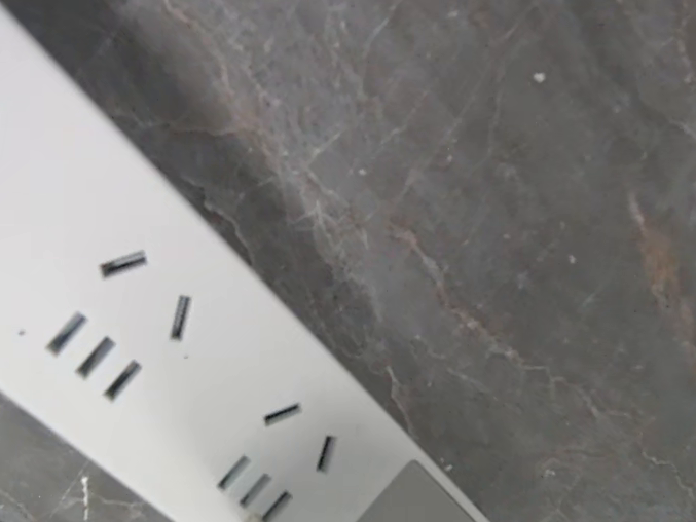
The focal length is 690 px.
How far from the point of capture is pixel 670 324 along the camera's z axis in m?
0.228

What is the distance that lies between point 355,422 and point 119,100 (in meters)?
0.082

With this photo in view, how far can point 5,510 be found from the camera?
164mm

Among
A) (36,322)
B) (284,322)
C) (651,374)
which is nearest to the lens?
(36,322)

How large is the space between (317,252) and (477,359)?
0.065 metres

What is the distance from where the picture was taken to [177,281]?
0.128m

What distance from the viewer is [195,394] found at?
137 millimetres

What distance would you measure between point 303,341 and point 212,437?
2.7 cm

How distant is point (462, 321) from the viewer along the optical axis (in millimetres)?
195

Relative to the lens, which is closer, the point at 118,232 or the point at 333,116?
the point at 118,232

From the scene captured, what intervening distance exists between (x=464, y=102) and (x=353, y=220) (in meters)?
0.035

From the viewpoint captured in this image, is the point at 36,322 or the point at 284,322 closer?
the point at 36,322

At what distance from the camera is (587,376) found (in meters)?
0.227

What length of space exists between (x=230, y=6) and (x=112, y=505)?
12.0 centimetres

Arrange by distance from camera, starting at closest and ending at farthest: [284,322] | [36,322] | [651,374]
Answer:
[36,322]
[284,322]
[651,374]

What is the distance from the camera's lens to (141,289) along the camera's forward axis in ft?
0.409

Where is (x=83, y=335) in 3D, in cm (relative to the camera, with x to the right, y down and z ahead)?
(-4.9, 1.3, 12.1)

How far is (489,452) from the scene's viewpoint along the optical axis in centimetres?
22.5

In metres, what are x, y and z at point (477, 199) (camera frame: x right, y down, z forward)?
(0.030, -0.013, 0.178)

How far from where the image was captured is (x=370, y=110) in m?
0.156

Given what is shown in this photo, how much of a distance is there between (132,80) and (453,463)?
0.489ft

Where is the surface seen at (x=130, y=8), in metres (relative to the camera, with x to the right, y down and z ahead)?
(-0.041, -0.043, 0.126)

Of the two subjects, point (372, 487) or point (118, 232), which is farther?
point (372, 487)
